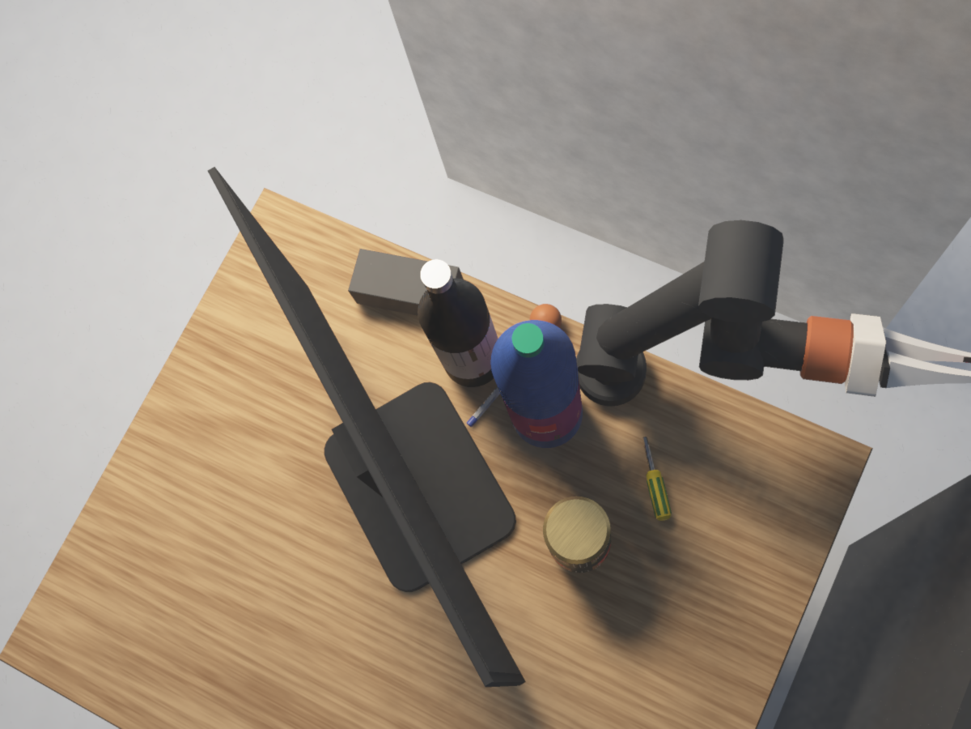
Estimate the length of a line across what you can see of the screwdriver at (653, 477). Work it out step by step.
True size ≈ 10.1 cm
Edges: (644, 437), (664, 519)
Size in the image = √((664 - 644)² + (519 - 437)²) = 84 px
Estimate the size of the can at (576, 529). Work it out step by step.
True size ≈ 8.5 cm
Edges: (576, 496), (576, 572)
Size in the image = 572 - 496 = 76 px
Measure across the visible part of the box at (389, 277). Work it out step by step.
True size ≈ 6.8 cm
Edges: (383, 308), (394, 254)
Size in the image = √((394 - 383)² + (308 - 254)²) = 55 px
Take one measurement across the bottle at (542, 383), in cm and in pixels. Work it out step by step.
True size ≈ 8.3 cm
Edges: (498, 389), (578, 379)
Size in the image = √((578 - 498)² + (389 - 379)²) = 81 px
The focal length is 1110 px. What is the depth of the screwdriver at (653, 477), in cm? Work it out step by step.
Distance from the camera = focal length × true size / size in the image = 1110 × 10.1 / 84 = 133.5 cm
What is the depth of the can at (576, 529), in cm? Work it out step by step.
Distance from the camera = focal length × true size / size in the image = 1110 × 8.5 / 76 = 124.1 cm
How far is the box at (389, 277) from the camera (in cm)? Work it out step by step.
Distance from the camera = focal length × true size / size in the image = 1110 × 6.8 / 55 = 137.2 cm
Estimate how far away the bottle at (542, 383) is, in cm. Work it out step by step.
Distance from the camera = focal length × true size / size in the image = 1110 × 8.3 / 81 = 113.7 cm
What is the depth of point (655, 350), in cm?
206.1
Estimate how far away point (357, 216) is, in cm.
220.4
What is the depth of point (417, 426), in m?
1.36
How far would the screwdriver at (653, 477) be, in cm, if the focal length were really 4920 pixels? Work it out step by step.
Distance from the camera = focal length × true size / size in the image = 4920 × 10.1 / 84 = 591.6 cm
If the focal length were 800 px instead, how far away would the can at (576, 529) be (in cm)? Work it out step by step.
Distance from the camera = focal length × true size / size in the image = 800 × 8.5 / 76 = 89.5 cm
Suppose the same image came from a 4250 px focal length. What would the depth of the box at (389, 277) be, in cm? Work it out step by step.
Distance from the camera = focal length × true size / size in the image = 4250 × 6.8 / 55 = 525.5 cm
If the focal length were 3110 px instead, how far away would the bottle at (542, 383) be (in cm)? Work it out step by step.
Distance from the camera = focal length × true size / size in the image = 3110 × 8.3 / 81 = 318.7 cm
